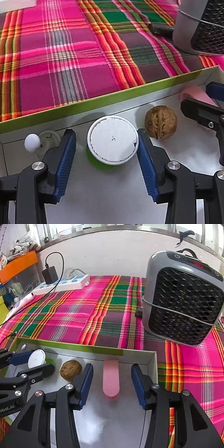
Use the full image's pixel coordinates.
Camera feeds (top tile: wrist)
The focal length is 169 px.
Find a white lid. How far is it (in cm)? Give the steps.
Pixel: (112, 143)
Edges: (86, 140), (138, 140)
Size in the image = 138 - 86 = 52 px
Real size ≈ 3.4 cm
Depth = focal length · real size / size in the image = 169 · 3.4 / 52 = 11.1 cm
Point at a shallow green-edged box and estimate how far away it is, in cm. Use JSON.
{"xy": [39, 114], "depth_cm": 10.6}
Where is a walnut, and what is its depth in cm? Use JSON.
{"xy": [160, 122], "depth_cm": 12.7}
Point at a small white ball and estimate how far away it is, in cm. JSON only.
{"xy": [31, 141], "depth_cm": 10.4}
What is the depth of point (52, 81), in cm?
16.2
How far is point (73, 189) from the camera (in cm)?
10.9
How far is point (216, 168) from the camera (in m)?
0.130
